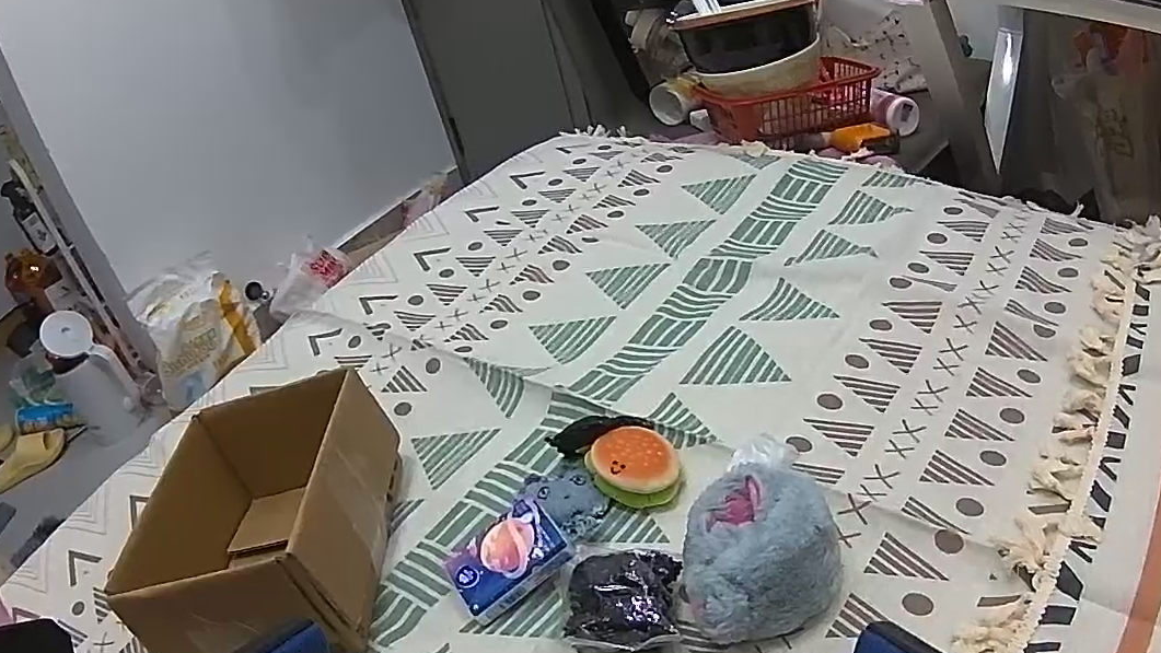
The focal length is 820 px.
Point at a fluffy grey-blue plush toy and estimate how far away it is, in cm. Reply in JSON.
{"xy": [762, 534], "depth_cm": 38.8}
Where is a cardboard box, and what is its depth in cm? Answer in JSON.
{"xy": [264, 524], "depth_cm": 57.7}
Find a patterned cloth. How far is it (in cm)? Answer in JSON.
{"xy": [902, 326], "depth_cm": 55.2}
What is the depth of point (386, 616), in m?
0.479
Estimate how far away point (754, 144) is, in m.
0.818
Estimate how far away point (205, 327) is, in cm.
137.2
